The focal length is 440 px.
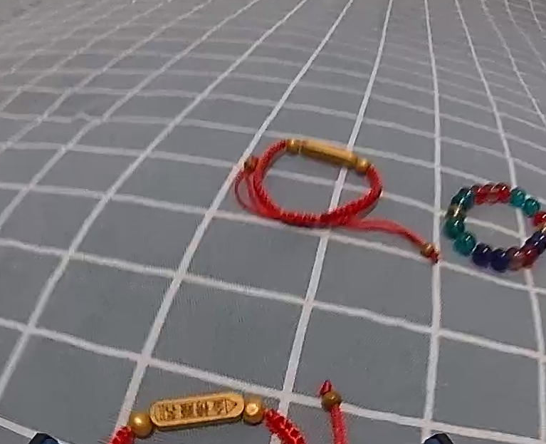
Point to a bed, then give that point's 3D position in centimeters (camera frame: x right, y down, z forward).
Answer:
(92,211), at (-8.2, -0.7, 19.1)

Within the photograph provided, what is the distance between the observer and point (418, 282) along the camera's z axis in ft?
0.562

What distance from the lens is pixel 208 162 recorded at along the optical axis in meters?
0.220

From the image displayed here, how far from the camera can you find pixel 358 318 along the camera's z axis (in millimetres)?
157

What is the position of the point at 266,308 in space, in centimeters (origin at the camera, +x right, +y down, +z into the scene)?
(-0.2, 3.1, 15.7)

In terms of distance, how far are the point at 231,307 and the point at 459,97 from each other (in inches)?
10.48

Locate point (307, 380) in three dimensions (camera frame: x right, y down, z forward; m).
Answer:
(0.012, 0.052, 0.138)

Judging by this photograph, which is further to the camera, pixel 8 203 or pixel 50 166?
pixel 50 166

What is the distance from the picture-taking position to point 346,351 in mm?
147

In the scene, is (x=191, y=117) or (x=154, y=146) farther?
(x=191, y=117)

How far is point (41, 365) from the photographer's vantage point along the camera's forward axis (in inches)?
5.32

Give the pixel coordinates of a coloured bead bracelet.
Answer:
(497, 226)

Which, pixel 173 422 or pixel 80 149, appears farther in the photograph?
pixel 80 149

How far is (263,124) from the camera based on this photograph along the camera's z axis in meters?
0.252

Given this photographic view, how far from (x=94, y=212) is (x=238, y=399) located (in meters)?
0.113

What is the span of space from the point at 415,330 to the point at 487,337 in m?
0.032

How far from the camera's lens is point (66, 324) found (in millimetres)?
148

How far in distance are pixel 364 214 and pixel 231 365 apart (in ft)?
0.313

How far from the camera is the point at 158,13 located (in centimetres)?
43.0
